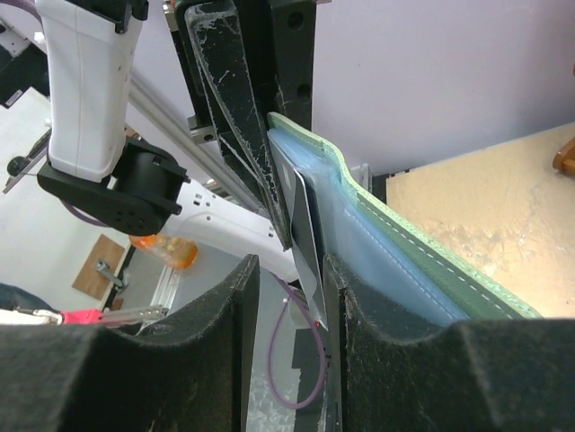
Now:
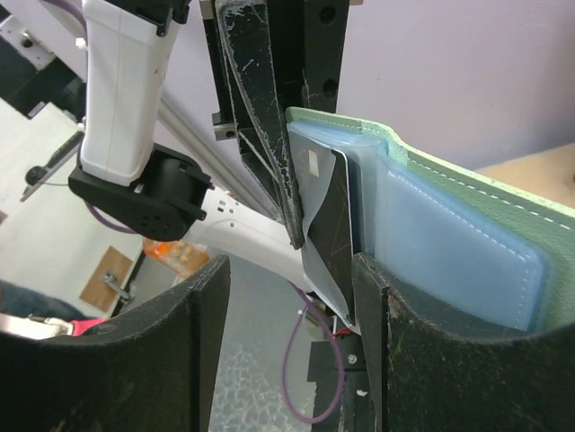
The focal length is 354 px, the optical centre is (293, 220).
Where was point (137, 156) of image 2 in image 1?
[107, 152]
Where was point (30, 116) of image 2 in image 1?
[7, 105]
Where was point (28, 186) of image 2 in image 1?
[10, 177]
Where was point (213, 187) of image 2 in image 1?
[189, 180]
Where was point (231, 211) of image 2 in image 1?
[207, 204]
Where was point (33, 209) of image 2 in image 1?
[18, 199]
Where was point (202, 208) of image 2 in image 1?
[177, 202]
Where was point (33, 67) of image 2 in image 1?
[8, 53]
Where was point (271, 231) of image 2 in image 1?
[250, 223]
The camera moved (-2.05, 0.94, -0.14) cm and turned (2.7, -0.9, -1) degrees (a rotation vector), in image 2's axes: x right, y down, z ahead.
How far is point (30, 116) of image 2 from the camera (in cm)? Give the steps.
Match in image 1: (7, 105)
Lens distortion: small
With the camera's turn undone = (7, 105) rotated by (-2.7, 0.9, 1) degrees = (22, 120)
Shift in x = 22 - 30 = -8 px, too small to triangulate
Depth by eye ≈ 96.3 cm
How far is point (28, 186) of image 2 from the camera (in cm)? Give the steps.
Match in image 1: (10, 177)
Lens distortion: small
With the camera's turn undone = (10, 177) rotated by (-2.7, 0.9, 1) degrees = (21, 189)
Shift in x = 21 - 28 = -7 px, too small to triangulate
Depth by eye ≈ 106.9 cm
